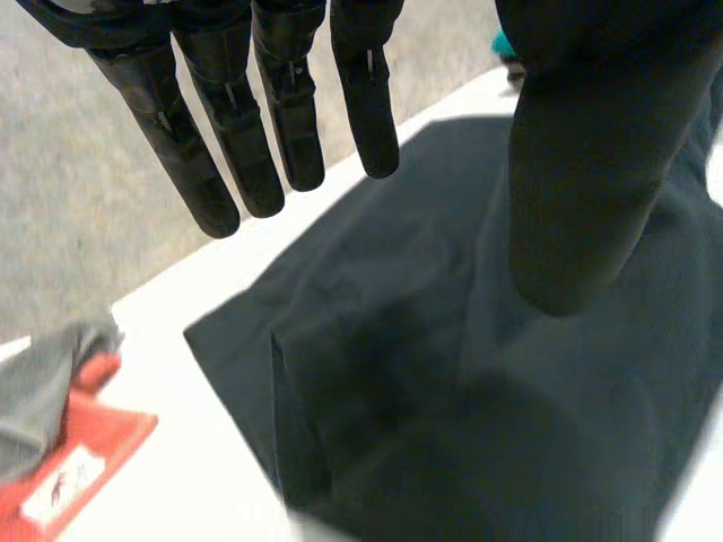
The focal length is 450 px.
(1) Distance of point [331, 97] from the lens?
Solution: 30.8 in
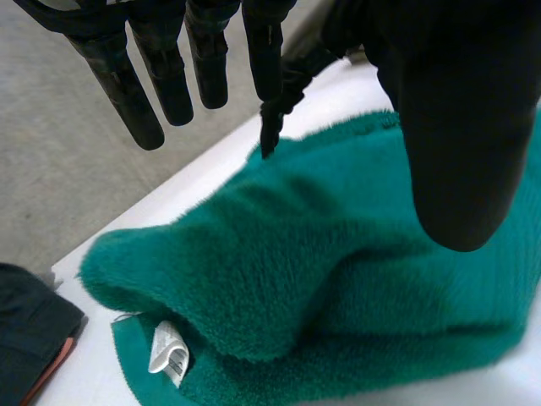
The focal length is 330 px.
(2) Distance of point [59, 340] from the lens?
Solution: 11.9 in
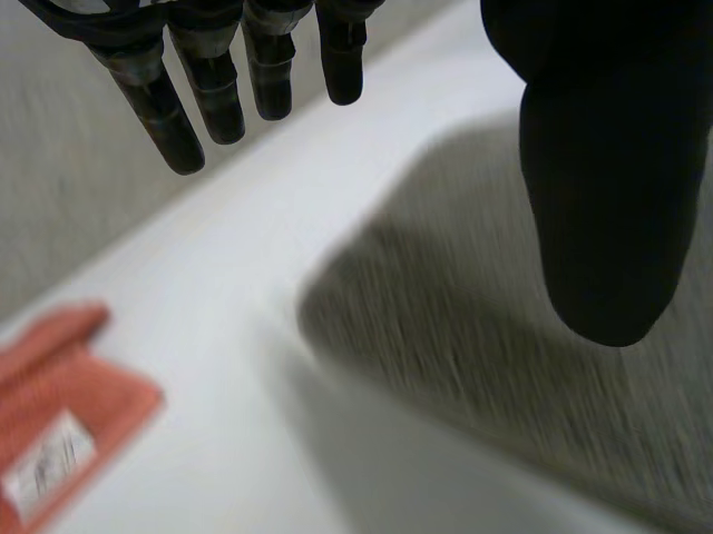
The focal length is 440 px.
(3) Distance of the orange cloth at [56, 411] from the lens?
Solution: 11.7 in
